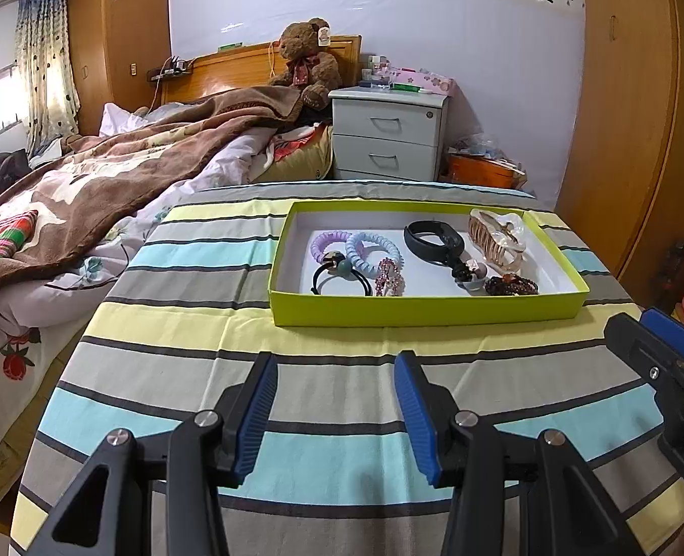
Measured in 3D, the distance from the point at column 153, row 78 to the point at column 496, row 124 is 84.6in.
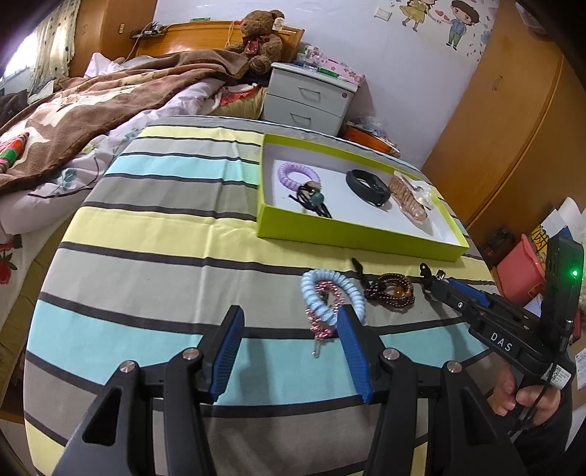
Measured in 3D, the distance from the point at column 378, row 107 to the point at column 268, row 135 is 51.7in.
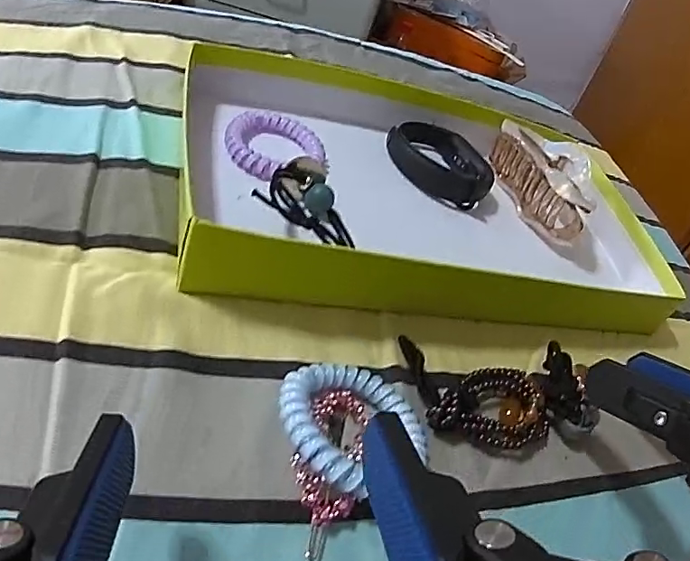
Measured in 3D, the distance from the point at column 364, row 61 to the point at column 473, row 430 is 12.2in.
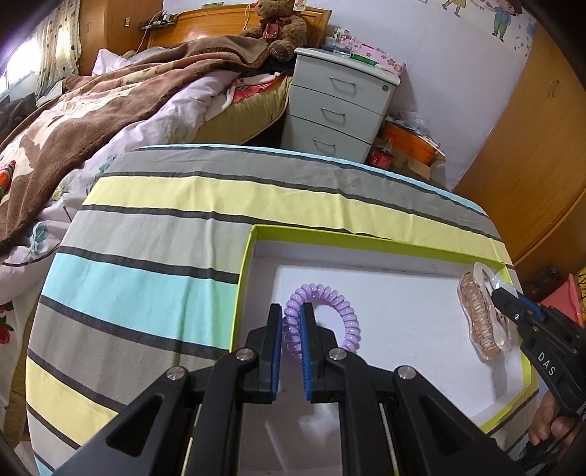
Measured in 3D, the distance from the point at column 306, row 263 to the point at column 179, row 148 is 7.9in.
